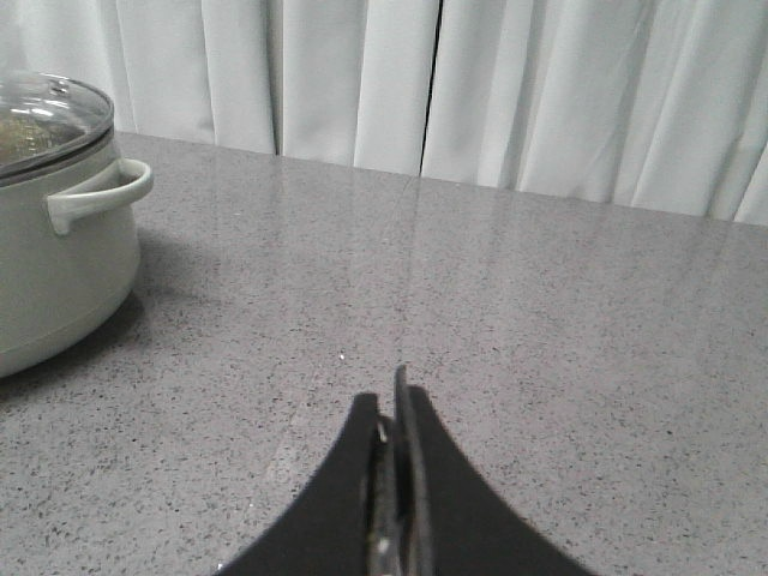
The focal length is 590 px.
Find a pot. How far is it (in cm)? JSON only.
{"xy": [70, 191], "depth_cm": 34.4}
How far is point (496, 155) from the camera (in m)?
0.746
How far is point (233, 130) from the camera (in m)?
0.799
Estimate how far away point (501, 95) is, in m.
0.710
